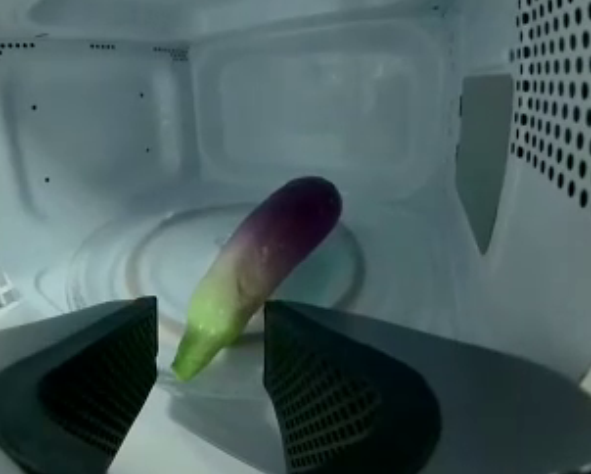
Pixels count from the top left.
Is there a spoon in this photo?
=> No, there is no spoon in view.
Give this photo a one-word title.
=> Eggplant
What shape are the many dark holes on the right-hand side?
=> Round or oval
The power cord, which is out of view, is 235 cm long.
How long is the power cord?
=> 235 cm
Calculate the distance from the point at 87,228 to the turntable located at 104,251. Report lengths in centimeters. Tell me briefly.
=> 4.5 centimetres
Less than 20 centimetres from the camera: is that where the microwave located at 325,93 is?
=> no
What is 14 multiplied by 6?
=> 14 multiplied by 6 is 84.
